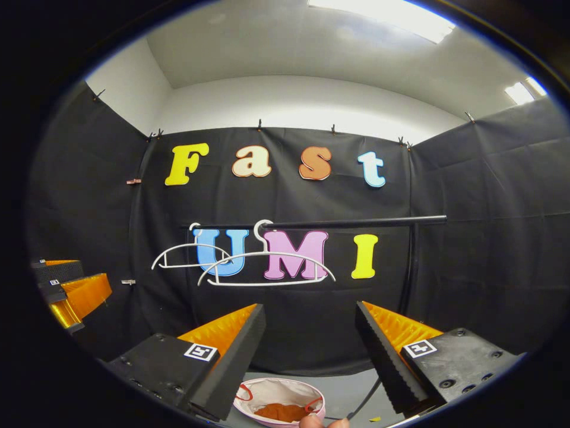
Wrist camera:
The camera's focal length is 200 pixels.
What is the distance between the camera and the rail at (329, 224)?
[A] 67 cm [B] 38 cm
[B]
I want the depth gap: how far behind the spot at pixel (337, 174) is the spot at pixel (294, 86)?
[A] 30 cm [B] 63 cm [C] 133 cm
[B]
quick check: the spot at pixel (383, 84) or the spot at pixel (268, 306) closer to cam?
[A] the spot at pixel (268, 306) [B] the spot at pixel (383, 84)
[A]
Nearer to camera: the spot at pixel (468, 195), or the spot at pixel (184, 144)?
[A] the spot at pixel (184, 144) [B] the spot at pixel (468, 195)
[B]
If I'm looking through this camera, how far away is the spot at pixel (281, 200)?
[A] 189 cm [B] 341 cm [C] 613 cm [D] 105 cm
[D]
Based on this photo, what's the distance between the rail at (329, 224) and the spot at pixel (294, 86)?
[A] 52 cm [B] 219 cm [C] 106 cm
[B]
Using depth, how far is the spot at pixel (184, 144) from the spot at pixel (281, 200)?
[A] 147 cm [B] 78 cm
[B]
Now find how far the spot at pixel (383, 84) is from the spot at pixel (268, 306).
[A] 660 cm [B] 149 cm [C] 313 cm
[C]
